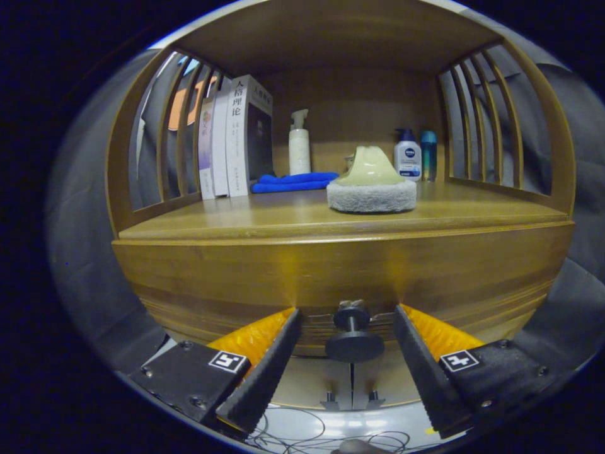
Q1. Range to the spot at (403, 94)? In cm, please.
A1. 33.4cm.

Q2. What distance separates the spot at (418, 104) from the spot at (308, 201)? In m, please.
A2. 0.418m or so.

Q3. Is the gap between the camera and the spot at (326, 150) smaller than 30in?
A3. yes

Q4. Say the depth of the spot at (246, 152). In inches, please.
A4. It's roughly 12.1in from the lens.

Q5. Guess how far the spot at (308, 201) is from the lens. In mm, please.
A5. That's 203mm.

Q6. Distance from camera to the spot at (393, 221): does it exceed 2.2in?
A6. yes

